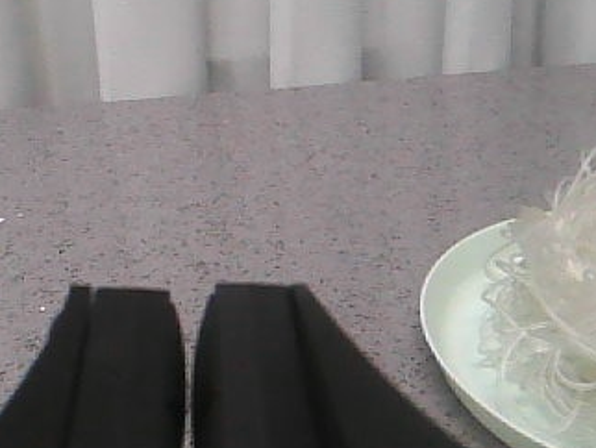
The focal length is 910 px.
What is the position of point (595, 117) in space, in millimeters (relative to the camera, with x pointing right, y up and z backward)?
(197, 73, -635)

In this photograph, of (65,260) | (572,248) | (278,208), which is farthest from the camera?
(278,208)

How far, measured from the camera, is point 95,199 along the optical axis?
0.55 meters

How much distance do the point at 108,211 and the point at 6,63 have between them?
9.19 inches

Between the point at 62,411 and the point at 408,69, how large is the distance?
681 mm

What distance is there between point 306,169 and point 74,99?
24.9cm

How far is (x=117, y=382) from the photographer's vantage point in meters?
0.09

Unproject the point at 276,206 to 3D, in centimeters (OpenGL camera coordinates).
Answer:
(-1.2, 1.0, -53.2)

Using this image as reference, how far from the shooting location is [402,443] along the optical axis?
82 mm

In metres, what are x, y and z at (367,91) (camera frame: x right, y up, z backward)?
(0.053, 0.101, -0.697)

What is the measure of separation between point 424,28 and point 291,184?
0.24 meters

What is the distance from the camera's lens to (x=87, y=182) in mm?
570

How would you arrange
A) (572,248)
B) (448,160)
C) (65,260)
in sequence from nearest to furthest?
1. (572,248)
2. (65,260)
3. (448,160)

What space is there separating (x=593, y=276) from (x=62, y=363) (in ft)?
0.90

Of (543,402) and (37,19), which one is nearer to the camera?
(543,402)

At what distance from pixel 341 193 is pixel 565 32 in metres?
0.28

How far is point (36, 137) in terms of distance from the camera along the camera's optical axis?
25.17 inches

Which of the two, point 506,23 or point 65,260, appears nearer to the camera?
point 65,260

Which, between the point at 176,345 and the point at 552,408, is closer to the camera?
the point at 176,345

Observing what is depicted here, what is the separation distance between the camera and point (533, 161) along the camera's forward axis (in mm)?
575

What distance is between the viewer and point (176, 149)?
2.014 ft

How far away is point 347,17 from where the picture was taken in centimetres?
70.6

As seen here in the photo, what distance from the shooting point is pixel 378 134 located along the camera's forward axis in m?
0.62
